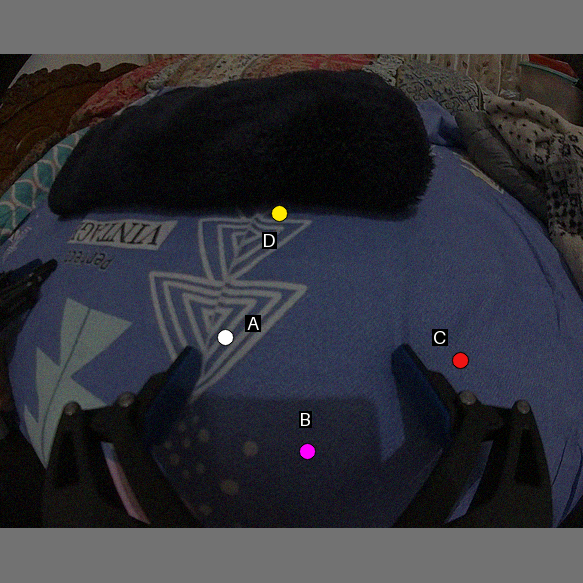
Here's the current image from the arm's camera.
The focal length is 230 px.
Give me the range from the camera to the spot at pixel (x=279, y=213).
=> 17 cm or so.
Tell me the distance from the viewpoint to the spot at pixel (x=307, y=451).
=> Roughly 8 cm from the viewpoint.
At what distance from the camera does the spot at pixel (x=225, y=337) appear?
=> Roughly 11 cm from the viewpoint.
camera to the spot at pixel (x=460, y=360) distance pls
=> Depth: 9 cm.
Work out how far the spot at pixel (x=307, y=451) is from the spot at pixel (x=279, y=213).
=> roughly 16 cm
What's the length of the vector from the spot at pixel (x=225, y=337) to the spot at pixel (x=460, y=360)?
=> Around 12 cm.
